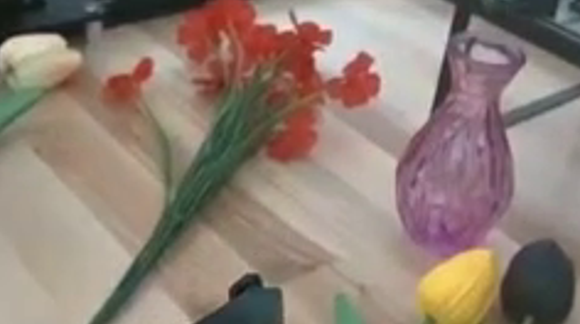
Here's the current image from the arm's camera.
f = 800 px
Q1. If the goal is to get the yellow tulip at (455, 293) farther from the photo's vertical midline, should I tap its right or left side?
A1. left

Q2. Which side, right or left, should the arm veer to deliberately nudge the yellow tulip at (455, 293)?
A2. right

